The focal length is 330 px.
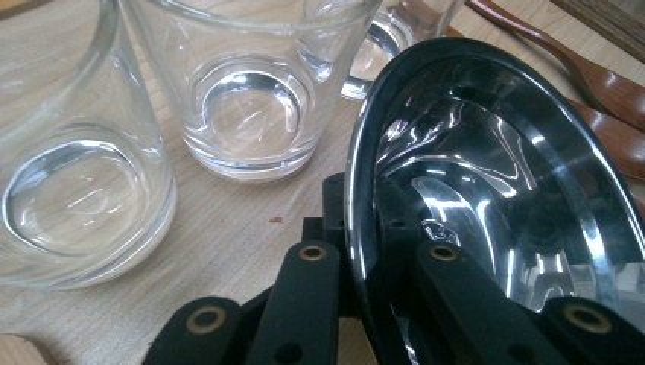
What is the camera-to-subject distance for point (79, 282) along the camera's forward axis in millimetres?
110

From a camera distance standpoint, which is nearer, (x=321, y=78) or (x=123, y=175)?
(x=123, y=175)

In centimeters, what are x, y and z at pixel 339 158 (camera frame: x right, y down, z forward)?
(0.8, -1.1, 15.8)

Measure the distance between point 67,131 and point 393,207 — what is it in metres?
0.124

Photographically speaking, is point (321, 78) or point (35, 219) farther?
point (321, 78)

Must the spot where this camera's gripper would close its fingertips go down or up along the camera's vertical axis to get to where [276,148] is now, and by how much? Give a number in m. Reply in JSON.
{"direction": "up", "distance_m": 0.022}

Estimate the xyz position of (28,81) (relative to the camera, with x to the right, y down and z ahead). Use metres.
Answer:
(-0.129, -0.044, 0.143)

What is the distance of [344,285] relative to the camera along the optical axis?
7.8 centimetres

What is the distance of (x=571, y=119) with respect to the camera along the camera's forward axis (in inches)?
5.99

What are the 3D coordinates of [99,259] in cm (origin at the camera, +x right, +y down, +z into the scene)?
(-7.6, 2.6, 11.1)

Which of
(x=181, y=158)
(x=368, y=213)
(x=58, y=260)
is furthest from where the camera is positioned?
(x=181, y=158)

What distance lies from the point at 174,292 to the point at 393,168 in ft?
0.357

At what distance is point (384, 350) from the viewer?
0.229 ft

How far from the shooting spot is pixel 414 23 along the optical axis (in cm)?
19.7

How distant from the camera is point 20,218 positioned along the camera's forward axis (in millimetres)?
112

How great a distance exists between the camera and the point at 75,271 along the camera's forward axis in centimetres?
11.0

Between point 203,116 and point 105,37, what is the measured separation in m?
0.071

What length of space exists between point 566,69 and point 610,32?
7.2 centimetres

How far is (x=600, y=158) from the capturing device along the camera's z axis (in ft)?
0.479

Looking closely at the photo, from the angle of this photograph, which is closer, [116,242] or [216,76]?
[116,242]

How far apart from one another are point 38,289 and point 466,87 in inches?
7.43

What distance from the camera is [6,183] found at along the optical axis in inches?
4.51

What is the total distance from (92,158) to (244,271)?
0.072 metres

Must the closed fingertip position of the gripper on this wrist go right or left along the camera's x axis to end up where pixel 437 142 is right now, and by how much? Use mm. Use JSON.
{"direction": "right", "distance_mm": 49}

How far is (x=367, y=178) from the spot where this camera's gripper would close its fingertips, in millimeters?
31

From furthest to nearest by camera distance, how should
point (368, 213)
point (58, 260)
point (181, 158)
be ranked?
point (181, 158) → point (58, 260) → point (368, 213)

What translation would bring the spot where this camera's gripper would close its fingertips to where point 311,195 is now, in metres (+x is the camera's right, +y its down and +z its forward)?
(-0.015, -0.002, 0.034)
